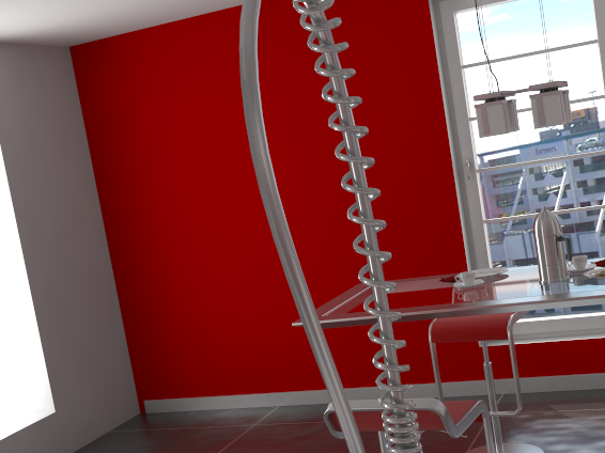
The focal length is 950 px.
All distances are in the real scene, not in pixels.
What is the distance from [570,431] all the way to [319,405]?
1.82 m

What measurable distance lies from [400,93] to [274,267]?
1.39 meters

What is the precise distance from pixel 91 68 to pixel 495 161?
9.14 ft

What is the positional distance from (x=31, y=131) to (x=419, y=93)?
2.44 metres

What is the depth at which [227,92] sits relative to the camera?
613cm

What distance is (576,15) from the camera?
5.40 meters

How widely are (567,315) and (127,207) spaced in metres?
2.99

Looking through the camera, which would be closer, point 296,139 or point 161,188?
point 296,139

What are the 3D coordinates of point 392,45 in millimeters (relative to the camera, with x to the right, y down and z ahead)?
(535, -1071, 5684)

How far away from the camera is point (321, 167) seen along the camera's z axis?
5.96m

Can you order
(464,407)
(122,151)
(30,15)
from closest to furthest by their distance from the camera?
(464,407), (30,15), (122,151)

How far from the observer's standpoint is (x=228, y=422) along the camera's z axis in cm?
608

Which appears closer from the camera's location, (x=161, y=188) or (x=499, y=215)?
(x=499, y=215)

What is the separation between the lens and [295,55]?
5922 mm

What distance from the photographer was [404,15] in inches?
222

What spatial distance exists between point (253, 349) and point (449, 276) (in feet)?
8.12

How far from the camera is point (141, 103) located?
6.37 metres

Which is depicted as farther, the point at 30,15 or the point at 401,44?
the point at 401,44

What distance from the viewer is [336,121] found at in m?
5.88

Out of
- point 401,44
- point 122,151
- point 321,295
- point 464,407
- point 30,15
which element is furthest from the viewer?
point 122,151

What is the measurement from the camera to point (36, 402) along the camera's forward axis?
5.92 meters

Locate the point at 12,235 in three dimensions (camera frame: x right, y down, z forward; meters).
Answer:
(-1.78, 0.06, 5.80)

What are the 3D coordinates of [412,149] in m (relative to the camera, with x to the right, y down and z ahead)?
(0.66, -0.46, 5.72)
